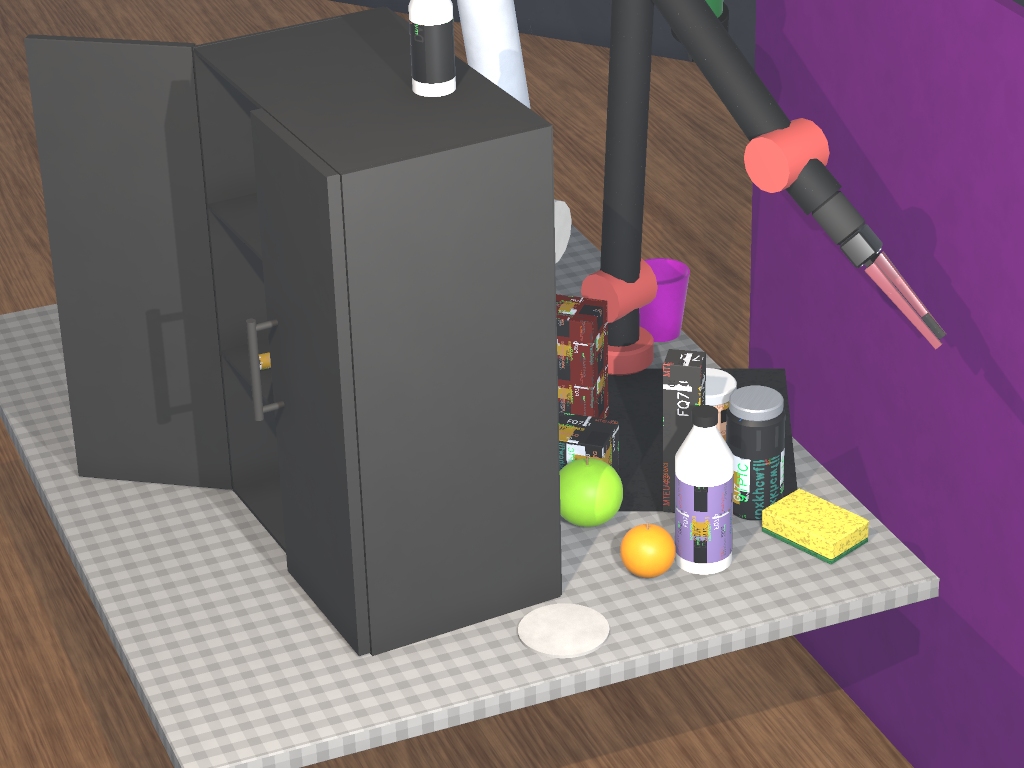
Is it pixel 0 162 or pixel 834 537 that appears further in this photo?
pixel 0 162

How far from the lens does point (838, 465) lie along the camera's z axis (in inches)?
155.79

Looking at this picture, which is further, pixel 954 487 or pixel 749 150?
pixel 954 487

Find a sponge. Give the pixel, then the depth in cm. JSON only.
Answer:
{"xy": [815, 526], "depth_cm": 302.0}

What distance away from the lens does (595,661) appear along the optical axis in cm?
284.8

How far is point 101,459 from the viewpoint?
3.20 m

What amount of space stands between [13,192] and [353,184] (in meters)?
3.42

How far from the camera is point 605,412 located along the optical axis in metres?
3.31

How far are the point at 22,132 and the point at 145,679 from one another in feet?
11.61

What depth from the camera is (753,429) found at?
119.09 inches

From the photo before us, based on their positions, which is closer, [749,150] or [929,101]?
[749,150]

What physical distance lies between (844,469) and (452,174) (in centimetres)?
145.4

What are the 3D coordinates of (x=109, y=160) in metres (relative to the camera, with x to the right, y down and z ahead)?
(-0.466, -0.259, 2.995)

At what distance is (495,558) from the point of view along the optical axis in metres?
2.89

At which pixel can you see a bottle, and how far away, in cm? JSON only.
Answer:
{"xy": [704, 497], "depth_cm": 294.4}

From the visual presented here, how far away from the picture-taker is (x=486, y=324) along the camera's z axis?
274.8 centimetres

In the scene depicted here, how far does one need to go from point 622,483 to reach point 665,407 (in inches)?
6.62

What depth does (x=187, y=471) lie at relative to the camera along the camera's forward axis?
3.18 m

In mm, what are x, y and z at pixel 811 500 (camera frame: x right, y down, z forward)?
(356, 138, 3070)
